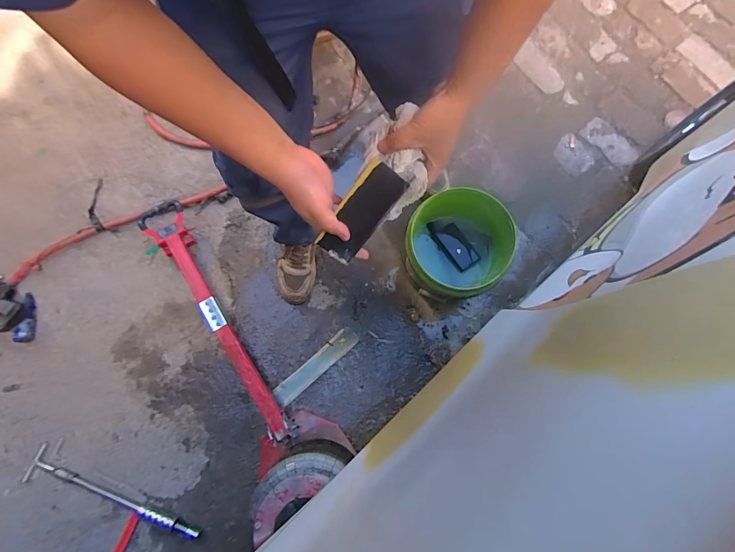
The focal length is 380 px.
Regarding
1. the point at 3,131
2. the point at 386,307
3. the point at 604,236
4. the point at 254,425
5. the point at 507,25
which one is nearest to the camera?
the point at 507,25

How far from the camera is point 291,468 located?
0.70m

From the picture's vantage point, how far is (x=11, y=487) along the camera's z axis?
0.86m

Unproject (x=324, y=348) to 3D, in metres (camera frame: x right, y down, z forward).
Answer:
(-0.119, 0.199, 1.038)

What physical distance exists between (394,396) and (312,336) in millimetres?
276

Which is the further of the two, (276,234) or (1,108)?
(1,108)

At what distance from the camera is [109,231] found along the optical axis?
110.4 cm

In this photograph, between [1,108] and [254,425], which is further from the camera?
[1,108]

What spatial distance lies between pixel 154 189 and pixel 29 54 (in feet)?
2.49

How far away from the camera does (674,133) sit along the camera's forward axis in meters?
1.12

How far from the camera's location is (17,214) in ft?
3.66

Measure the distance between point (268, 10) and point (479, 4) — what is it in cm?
26.0

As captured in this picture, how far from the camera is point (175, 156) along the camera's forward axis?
1.20m

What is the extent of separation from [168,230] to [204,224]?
0.388ft

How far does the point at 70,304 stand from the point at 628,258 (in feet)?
4.17

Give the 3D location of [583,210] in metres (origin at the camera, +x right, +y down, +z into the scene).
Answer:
(0.674, -0.203, 1.171)

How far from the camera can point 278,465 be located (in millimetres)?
718

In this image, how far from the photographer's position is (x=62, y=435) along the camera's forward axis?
0.91 metres

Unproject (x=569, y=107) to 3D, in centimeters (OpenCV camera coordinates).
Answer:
(68.0, -56.8, 126.5)

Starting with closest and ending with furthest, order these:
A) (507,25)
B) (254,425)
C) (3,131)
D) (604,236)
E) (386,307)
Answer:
(507,25) → (604,236) → (254,425) → (386,307) → (3,131)

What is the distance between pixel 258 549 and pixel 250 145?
63.6cm

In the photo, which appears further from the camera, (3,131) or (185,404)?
(3,131)

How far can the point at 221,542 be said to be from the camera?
0.86 m
